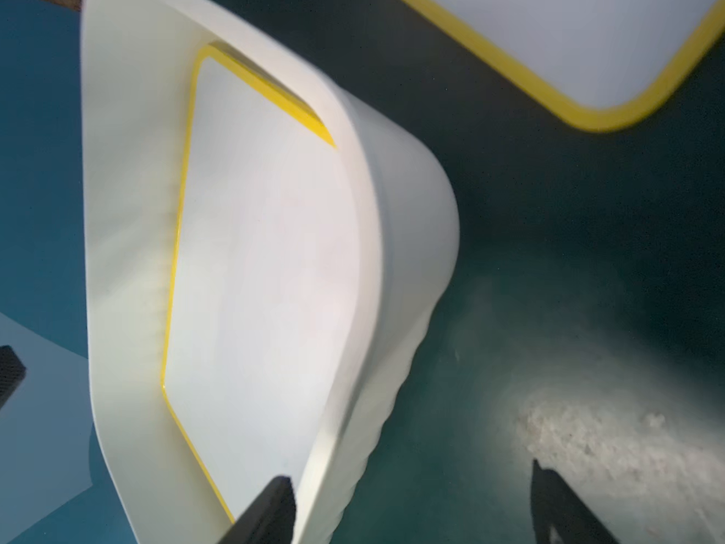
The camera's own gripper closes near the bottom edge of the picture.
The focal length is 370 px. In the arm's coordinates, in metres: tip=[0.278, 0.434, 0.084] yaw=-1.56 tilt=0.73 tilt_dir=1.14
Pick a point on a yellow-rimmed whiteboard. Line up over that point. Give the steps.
Yellow-rimmed whiteboard: at (599, 44)
Spot straight below the gripper: (516, 402)
Gap right in the picture ≈ 0.020 m
Gap up in the picture ≈ 0.117 m
Picture right, in the arm's axes = (cos(yaw), sin(yaw)) = (cos(-1.56), sin(-1.56)) = (0.011, -1.000)
Picture up, in the arm's axes = (-sin(yaw), cos(yaw)) = (1.000, 0.011)
Move = gap right × picture right + gap up × picture up = 0.020 × (0.011, -1.000) + 0.117 × (1.000, 0.011) = (0.117, -0.019) m
Target = tip + move = (0.278, 0.434) + (0.117, -0.019) = (0.395, 0.415) m
Distance to move = √(0.117² + (-0.019)²) = 0.119 m
Lined up to begin with (within 0.02 m)? 0.119 ≥ 0.02, so no
